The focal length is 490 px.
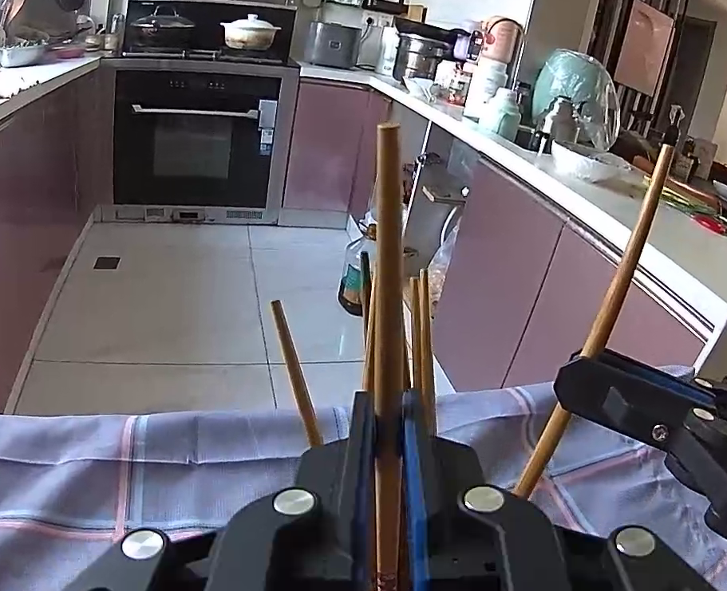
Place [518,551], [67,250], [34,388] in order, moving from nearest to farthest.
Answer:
[518,551] → [34,388] → [67,250]

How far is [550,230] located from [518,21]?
1.024m

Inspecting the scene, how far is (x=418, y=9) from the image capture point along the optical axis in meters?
2.300

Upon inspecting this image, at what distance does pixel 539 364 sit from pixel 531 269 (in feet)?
0.688

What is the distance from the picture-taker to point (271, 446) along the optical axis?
0.394 meters

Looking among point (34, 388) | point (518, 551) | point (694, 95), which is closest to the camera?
point (518, 551)

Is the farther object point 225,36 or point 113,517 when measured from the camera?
point 225,36

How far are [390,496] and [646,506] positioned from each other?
405 mm

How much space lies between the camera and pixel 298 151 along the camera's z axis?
7.314 ft

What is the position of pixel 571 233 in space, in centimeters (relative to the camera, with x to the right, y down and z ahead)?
(40.7, -12.0, 89.6)

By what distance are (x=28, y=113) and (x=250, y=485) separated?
1.346 metres

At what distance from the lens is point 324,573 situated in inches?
2.66

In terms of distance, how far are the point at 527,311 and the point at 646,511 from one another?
2.289 ft

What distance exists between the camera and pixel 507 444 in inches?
17.10

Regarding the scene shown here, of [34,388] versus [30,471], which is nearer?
[30,471]

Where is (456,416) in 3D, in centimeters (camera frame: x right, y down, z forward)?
(8.6, 11.3, 44.1)

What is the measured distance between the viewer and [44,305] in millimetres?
1426

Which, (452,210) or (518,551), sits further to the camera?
(452,210)

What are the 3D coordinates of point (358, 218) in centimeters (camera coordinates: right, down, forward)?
(-2.5, -38.0, 242.5)

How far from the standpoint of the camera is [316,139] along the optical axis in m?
2.213

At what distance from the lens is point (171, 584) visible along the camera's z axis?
2.51 inches

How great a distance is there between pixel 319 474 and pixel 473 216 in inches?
49.37

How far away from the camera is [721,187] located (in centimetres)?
197.6
